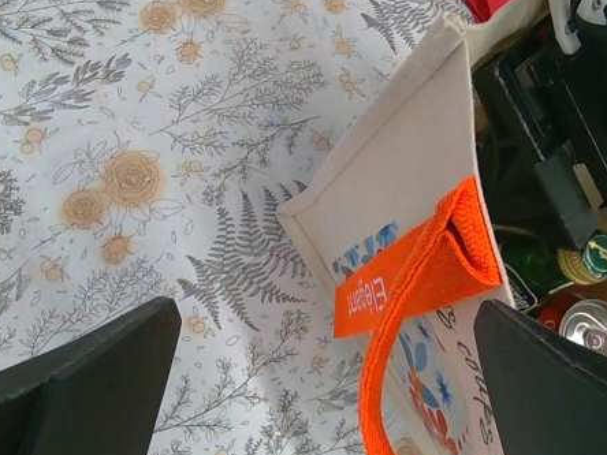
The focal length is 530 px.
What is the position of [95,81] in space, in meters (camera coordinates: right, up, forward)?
(-0.163, 0.115, 0.430)

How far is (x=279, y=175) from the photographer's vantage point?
43.7cm

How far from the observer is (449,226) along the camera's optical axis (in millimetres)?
190

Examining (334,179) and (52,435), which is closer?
(52,435)

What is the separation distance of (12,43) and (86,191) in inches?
5.23

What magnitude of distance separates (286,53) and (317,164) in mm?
103

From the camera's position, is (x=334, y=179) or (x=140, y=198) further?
(x=140, y=198)

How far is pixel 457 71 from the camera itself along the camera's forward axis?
0.603 ft

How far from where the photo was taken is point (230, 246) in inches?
16.42

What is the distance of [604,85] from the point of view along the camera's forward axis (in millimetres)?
214

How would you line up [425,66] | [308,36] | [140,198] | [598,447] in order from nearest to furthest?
[598,447]
[425,66]
[140,198]
[308,36]

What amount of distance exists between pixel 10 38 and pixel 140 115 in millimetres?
114

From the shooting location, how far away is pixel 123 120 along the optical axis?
426 millimetres

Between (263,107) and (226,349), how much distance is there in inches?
7.82

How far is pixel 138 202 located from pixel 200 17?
0.169m

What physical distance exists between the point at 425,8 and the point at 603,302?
0.316 meters

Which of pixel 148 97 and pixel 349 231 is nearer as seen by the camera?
pixel 349 231

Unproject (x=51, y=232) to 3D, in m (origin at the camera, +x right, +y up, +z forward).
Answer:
(-0.183, -0.004, 0.398)

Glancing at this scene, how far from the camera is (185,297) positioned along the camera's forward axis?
403 millimetres

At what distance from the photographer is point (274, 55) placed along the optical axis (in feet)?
1.514

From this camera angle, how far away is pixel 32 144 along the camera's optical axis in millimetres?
410

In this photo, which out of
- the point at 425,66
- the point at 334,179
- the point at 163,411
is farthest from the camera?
the point at 163,411

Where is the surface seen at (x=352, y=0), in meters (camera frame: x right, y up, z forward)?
(0.045, 0.207, 0.487)
